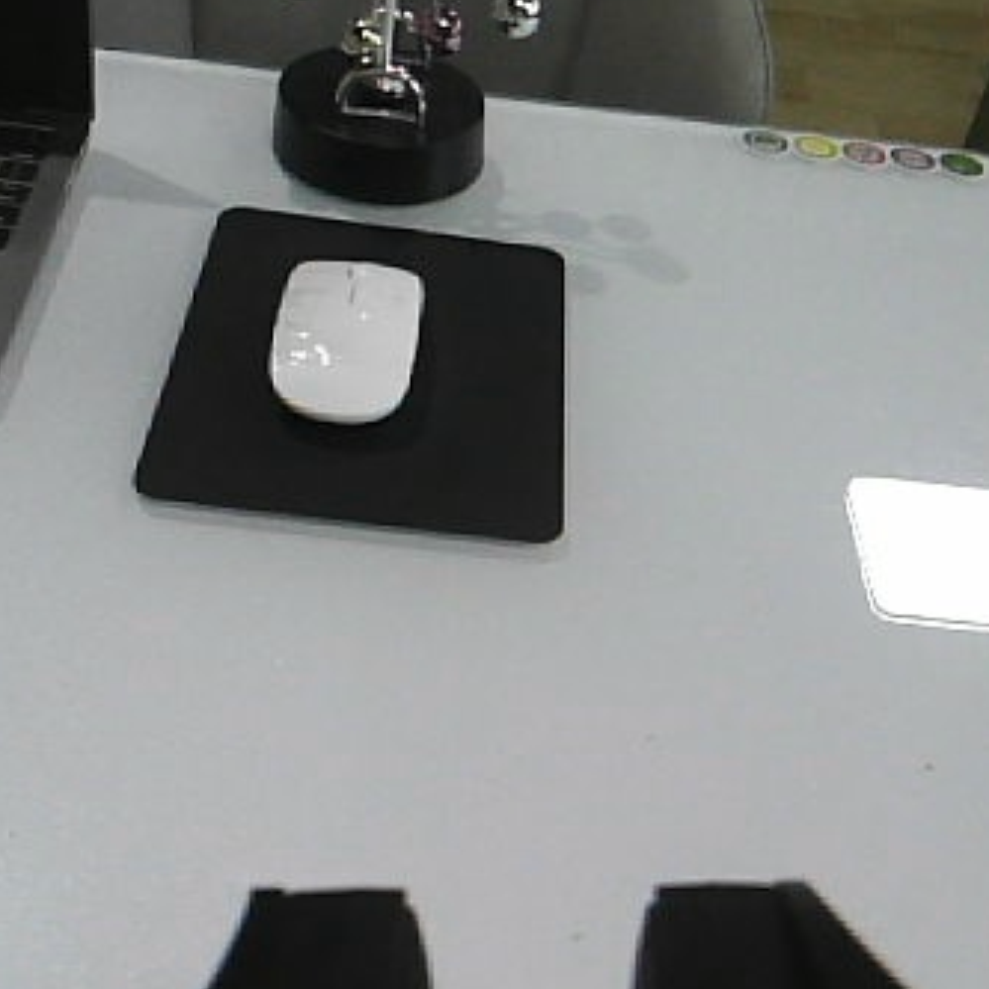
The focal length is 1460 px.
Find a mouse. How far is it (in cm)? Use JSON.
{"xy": [346, 331], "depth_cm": 59.7}
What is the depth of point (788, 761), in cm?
49.7
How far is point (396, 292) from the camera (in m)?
0.619
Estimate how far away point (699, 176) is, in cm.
77.0
